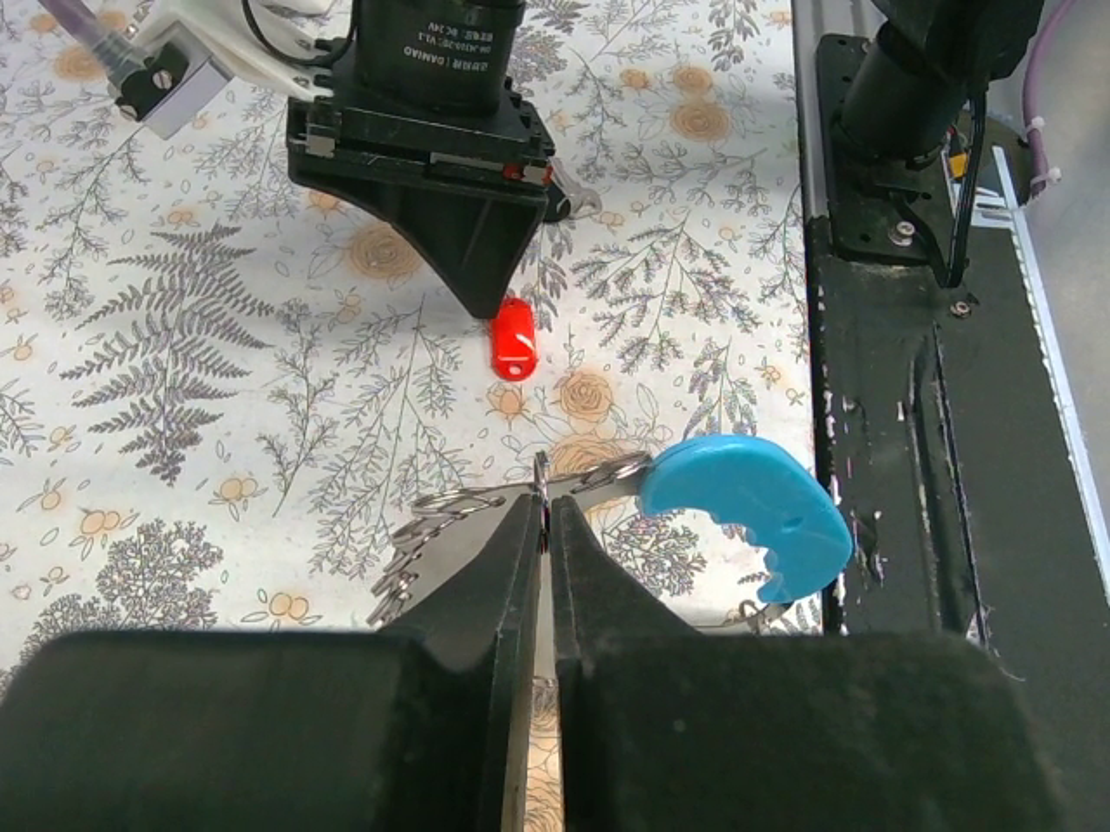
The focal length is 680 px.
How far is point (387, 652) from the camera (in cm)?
3.4
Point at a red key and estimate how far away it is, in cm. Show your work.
Pixel: (514, 325)
Edge pixels: (511, 298), (516, 380)
Span in pixels = sqrt((516 - 511)^2 + (380 - 298)^2) = 82 px
Physical span ≈ 4.3 cm
Distance = focal length * physical span / span in pixels = 680 * 4.3 / 82 = 35.7 cm
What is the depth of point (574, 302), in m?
0.36
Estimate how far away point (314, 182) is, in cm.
24.8
